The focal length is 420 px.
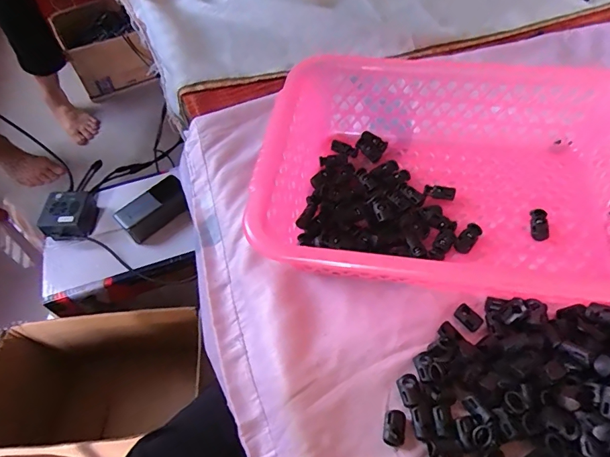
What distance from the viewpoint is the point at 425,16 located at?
53.4 cm

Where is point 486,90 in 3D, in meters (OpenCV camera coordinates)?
(0.163, -0.124, 0.371)

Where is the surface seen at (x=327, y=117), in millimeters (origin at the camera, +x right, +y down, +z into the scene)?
(23, -111, 417)

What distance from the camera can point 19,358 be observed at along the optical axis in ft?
2.40

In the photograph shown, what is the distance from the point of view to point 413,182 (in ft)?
1.26

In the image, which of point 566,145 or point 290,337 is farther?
point 566,145

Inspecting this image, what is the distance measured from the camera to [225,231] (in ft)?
1.25

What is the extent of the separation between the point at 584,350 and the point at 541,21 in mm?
450

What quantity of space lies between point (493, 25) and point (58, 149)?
1135mm

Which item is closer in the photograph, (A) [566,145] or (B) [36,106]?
(A) [566,145]

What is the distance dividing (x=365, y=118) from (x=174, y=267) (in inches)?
18.92

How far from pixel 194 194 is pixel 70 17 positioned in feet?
3.78

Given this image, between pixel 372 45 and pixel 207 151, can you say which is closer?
pixel 207 151

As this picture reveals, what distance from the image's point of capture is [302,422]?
271mm

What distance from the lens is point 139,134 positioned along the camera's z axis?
4.034 feet

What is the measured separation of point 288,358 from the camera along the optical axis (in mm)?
294

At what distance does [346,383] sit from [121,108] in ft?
3.94

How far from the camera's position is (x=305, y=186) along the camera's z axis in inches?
14.97

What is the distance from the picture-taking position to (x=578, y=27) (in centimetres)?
51.6

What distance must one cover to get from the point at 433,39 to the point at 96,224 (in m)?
0.64

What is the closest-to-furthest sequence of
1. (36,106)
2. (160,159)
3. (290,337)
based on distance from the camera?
(290,337) → (160,159) → (36,106)

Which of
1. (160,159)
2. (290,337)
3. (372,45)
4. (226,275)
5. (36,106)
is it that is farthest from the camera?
(36,106)

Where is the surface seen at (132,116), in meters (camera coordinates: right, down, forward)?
(-0.511, -0.334, 1.244)
